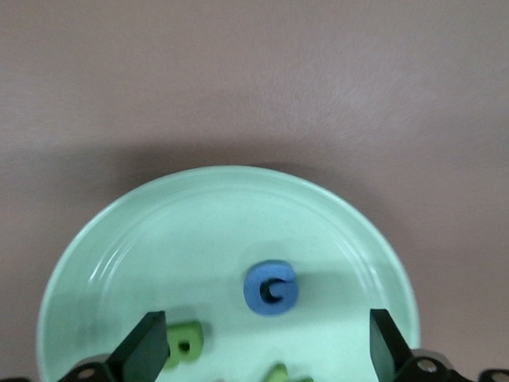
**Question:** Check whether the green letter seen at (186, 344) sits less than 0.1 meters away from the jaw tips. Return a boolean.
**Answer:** True

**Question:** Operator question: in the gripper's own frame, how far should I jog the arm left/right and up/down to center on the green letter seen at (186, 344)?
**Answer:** Left 0.050 meters, then down 0.036 meters

